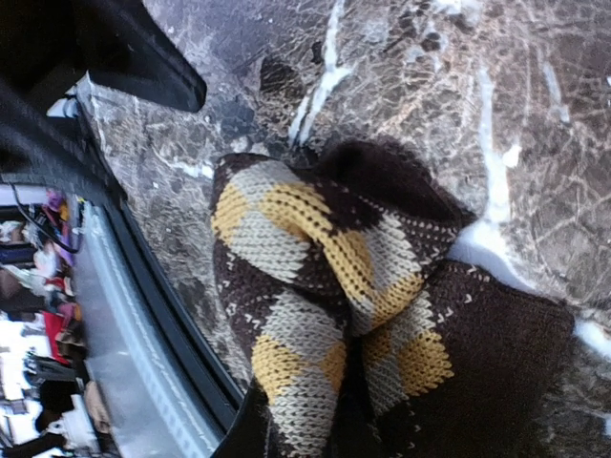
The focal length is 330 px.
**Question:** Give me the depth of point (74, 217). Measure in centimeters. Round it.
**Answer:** I'd estimate 45 centimeters.

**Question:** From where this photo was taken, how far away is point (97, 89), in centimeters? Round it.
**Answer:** About 35 centimeters.

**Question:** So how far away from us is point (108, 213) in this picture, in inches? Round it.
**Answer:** The depth is 11 inches.

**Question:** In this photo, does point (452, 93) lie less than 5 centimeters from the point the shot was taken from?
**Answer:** no

